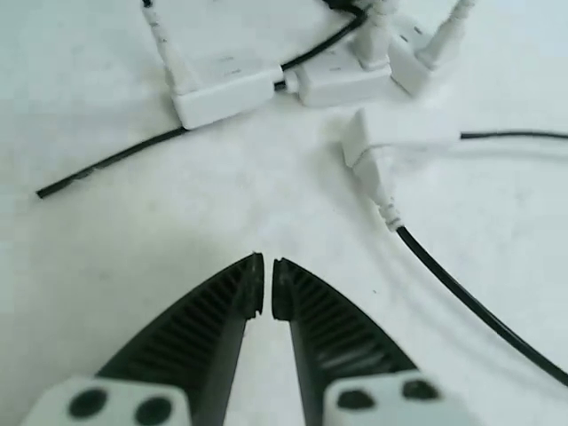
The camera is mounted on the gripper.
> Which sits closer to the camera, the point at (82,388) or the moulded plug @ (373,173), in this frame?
the point at (82,388)
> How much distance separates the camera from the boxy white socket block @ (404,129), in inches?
7.6 inches
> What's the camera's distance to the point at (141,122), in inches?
8.1 inches
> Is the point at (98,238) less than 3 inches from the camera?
nope
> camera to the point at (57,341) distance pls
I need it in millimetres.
155 millimetres
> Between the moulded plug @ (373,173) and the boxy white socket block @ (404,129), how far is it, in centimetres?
2.7 centimetres
